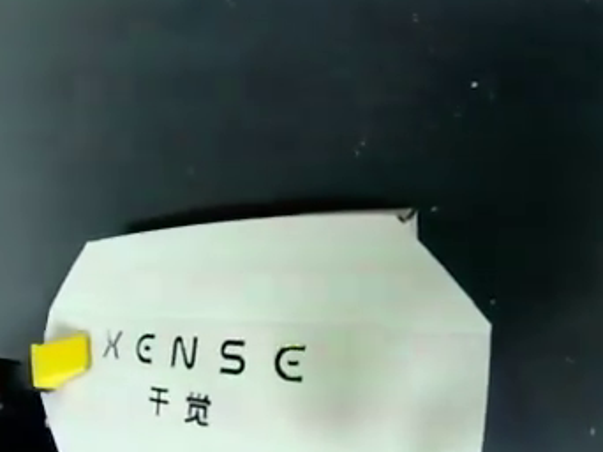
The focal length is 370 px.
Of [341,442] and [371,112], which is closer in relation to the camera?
[341,442]

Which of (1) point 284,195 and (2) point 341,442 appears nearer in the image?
(2) point 341,442

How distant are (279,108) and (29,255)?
0.301 meters

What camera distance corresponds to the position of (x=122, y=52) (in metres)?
0.220

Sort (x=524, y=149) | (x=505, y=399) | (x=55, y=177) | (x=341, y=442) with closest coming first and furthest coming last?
(x=341, y=442), (x=524, y=149), (x=505, y=399), (x=55, y=177)

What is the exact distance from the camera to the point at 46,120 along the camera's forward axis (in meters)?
0.261

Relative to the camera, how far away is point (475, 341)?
0.135 meters

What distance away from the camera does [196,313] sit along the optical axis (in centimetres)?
17.5

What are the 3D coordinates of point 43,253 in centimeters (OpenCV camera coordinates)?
(-24.9, 0.7, 29.6)

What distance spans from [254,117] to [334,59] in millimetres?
53

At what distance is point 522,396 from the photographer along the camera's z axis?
17.2 centimetres

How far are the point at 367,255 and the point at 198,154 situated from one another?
4.76 inches

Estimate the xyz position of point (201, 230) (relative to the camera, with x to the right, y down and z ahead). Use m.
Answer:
(-0.052, 0.001, 0.192)

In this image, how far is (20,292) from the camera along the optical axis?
1.093 ft

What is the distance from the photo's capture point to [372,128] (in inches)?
7.03

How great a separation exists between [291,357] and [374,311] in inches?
1.61

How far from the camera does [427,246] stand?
18.0cm
